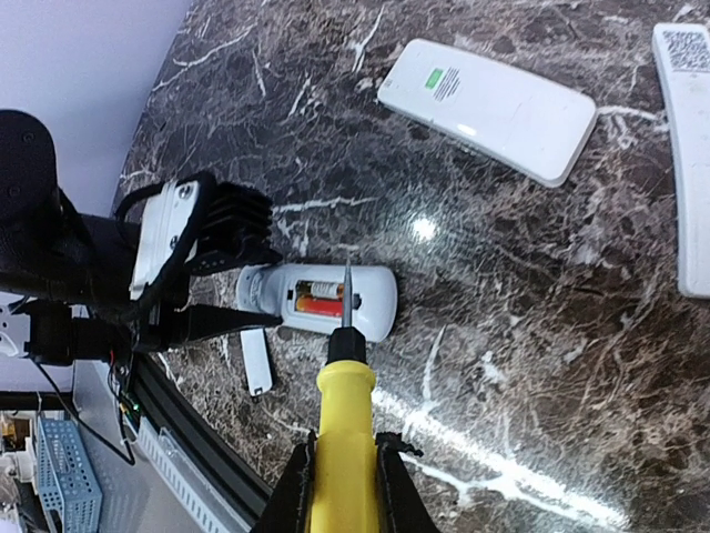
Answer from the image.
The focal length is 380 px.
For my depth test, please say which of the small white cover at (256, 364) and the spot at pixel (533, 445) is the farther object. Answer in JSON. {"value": "small white cover at (256, 364)"}
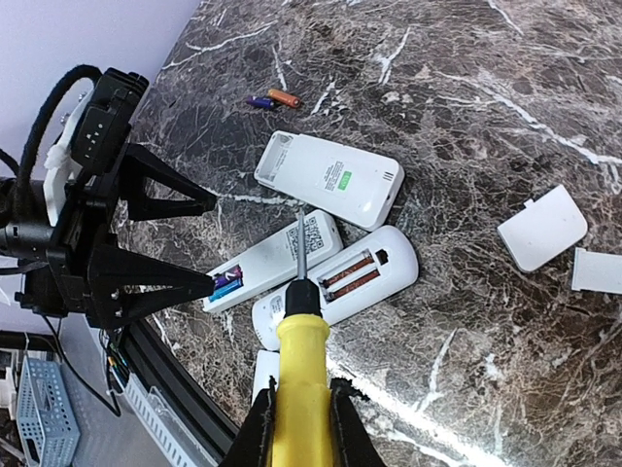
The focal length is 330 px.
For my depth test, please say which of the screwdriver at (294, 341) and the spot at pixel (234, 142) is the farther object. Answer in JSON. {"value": "spot at pixel (234, 142)"}
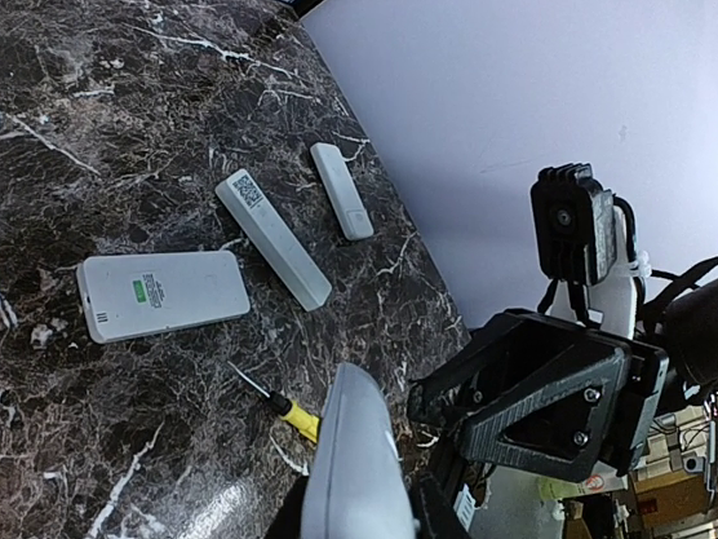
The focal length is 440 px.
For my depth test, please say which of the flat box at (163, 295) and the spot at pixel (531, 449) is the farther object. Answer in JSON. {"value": "flat box at (163, 295)"}
